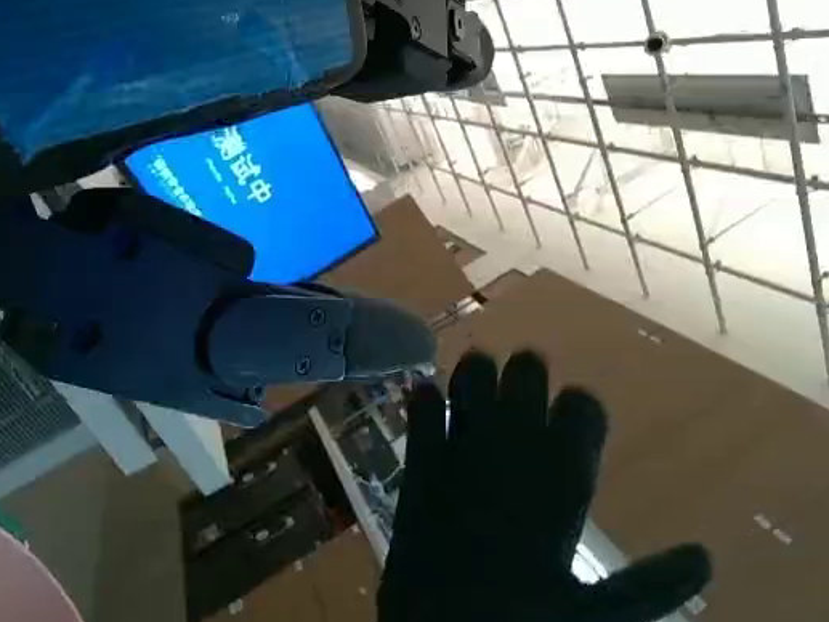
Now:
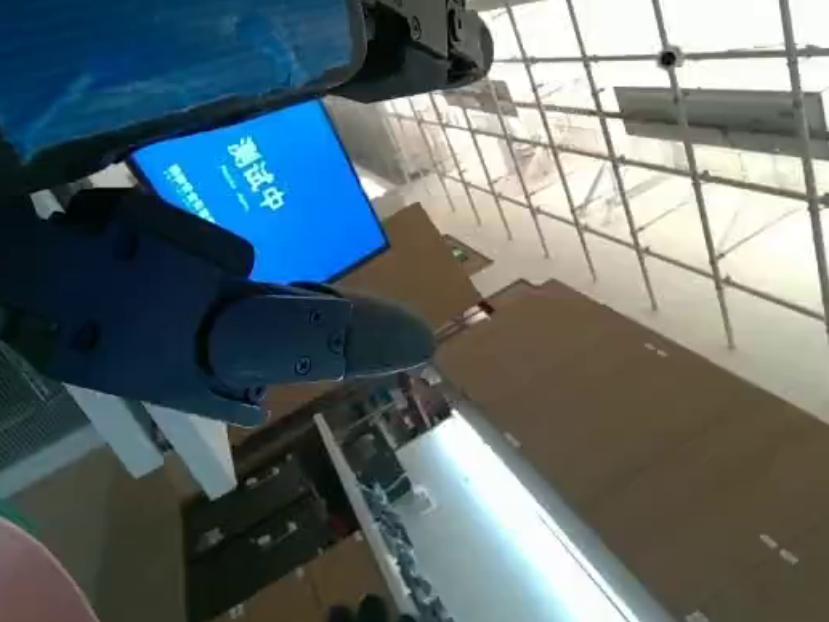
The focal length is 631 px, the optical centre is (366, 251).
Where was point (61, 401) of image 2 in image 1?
[52, 400]
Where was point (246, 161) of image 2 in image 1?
[232, 153]
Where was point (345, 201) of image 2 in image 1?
[334, 194]
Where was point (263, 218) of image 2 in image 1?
[251, 211]
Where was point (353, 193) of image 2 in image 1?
[342, 186]
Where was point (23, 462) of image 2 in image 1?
[14, 463]
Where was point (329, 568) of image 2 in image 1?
[328, 561]
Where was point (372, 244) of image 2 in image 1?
[363, 236]
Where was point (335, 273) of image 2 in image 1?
[326, 265]
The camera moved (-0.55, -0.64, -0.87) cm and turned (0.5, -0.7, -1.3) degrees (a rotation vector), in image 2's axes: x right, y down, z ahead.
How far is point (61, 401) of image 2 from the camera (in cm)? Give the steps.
Match in image 1: (52, 400)
Lens distortion: small
With the camera's turn undone = (52, 400) rotated by (-0.5, 0.7, 1.3) degrees = (58, 398)
Disparity in x = 58 − 61 = -3 px, too small to triangulate
Depth ≈ 124.8 cm
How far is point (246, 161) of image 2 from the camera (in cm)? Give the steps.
Match in image 1: (232, 153)
Lens distortion: small
With the camera's turn undone = (232, 153) rotated by (-0.5, 0.7, 1.3) degrees = (242, 156)
Disparity in y = 156 − 161 = -5 px, too small to triangulate
Depth ≈ 115.7 cm
